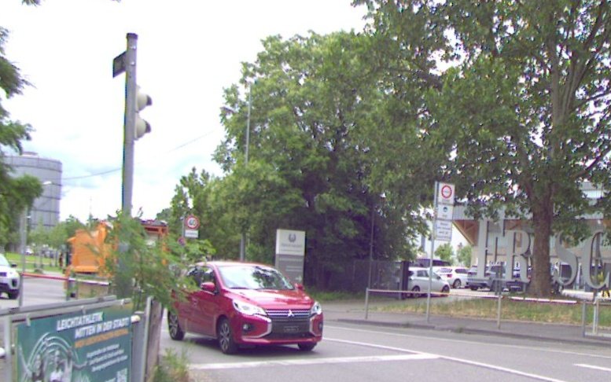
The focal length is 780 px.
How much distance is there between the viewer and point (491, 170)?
77.9 feet

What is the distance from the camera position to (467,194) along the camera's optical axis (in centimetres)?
2837

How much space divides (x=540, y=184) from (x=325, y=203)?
1089 cm

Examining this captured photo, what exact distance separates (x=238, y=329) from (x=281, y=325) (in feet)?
2.24

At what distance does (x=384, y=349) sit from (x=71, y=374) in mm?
9014

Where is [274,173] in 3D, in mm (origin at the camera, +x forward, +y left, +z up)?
(35145, 1337, 730)

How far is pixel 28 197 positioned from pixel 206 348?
172ft

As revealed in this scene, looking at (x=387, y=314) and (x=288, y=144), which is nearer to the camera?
(x=387, y=314)

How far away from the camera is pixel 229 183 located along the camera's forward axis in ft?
117

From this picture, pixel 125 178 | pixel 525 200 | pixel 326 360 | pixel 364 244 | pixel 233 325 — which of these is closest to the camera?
pixel 125 178

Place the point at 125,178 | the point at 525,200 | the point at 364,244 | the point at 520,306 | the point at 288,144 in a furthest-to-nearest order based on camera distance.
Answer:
the point at 364,244 → the point at 288,144 → the point at 525,200 → the point at 520,306 → the point at 125,178

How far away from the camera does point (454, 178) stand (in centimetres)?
2612

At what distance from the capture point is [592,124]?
26.9 meters

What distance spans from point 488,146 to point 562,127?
97.4 inches

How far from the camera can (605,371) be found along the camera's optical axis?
422 inches

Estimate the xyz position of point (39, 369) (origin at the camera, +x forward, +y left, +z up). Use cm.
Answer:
(415, 140, -91)

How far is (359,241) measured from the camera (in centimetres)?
4498

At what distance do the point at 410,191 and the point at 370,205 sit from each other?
1393cm

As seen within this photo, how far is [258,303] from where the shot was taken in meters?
12.2

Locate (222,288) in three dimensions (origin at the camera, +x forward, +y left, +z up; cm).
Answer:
(1285, 136, -156)

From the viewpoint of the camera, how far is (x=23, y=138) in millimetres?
62520

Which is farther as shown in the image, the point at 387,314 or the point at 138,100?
the point at 387,314

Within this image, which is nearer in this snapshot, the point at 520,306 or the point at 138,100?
the point at 138,100
